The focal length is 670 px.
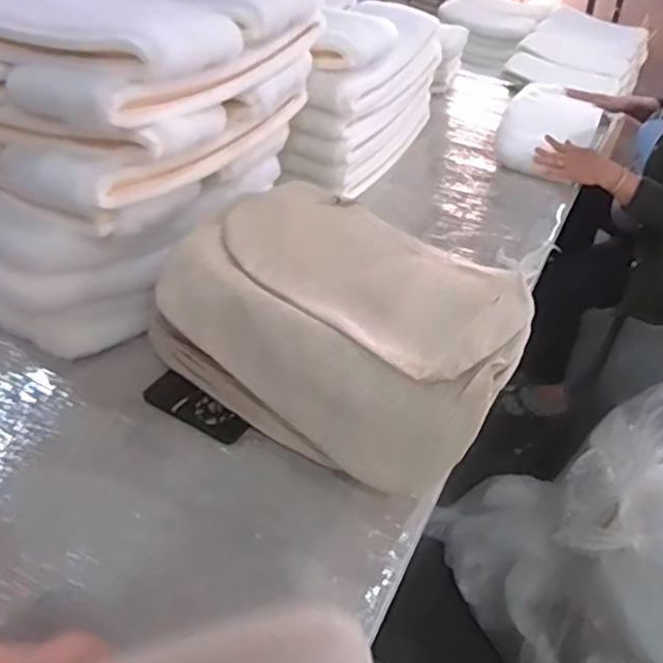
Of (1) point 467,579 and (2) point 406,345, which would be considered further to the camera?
(1) point 467,579

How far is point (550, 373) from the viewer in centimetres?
184.7

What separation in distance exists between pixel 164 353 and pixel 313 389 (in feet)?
1.075

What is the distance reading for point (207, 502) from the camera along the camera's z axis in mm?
983

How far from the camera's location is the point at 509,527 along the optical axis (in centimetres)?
149.1

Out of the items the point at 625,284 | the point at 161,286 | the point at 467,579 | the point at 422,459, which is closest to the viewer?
the point at 422,459

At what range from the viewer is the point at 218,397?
100.5cm

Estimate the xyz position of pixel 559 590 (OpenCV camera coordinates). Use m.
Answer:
(0.436, 0.491, 1.239)

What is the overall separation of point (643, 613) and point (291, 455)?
625mm

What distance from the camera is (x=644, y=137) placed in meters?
1.610

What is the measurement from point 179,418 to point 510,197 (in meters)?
0.847

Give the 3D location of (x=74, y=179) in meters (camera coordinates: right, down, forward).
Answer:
(-0.325, -0.198, 0.912)

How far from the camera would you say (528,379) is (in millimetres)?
1888

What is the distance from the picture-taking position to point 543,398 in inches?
73.59

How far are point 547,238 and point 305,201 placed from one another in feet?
1.886

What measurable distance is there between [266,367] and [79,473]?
0.321 meters

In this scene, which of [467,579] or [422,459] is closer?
[422,459]

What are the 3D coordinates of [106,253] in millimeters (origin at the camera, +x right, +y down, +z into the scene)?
(-315, -113, 1009)

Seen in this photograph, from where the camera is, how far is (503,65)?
2.599 meters

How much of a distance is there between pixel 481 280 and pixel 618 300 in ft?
3.191

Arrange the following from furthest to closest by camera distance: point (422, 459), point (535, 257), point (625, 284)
point (625, 284), point (535, 257), point (422, 459)

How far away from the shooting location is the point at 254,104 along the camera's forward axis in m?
1.032

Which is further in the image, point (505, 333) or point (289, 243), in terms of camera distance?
point (289, 243)
